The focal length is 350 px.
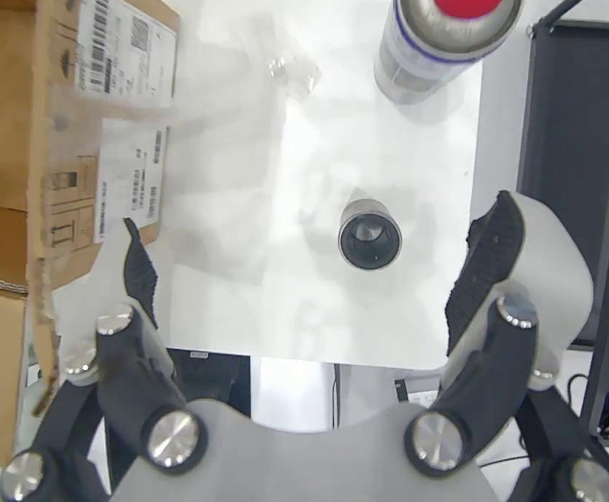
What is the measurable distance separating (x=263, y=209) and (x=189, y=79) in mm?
154

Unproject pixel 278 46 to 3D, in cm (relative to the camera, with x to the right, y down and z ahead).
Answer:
(-2.8, -19.9, 31.6)

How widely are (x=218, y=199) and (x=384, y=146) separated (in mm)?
179

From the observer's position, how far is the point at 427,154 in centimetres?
31.9

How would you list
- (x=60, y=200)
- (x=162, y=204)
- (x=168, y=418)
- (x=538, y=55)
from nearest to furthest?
(x=168, y=418) → (x=60, y=200) → (x=162, y=204) → (x=538, y=55)

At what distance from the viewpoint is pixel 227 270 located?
1.265ft

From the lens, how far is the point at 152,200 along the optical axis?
0.351 meters

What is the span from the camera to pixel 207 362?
2.448 ft

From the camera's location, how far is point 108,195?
0.924 feet

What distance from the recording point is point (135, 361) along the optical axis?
0.078 meters

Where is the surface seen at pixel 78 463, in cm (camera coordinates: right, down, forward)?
(-4.6, 4.3, 7.5)

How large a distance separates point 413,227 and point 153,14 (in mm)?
309

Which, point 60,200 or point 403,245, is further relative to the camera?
point 403,245

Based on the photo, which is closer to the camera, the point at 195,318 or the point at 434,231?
the point at 434,231

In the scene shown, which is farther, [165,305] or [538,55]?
[538,55]

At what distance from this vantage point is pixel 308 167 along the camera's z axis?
0.341m

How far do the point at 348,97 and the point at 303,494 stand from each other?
32.2cm

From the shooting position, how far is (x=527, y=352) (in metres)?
0.068

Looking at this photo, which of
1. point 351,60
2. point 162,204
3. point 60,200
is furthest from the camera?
point 162,204

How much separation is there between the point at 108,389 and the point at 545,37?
43.20 inches

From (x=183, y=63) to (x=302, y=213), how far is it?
0.642 ft

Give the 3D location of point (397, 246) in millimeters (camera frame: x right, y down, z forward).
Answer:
(73, -3, 280)

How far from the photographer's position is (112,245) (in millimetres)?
104
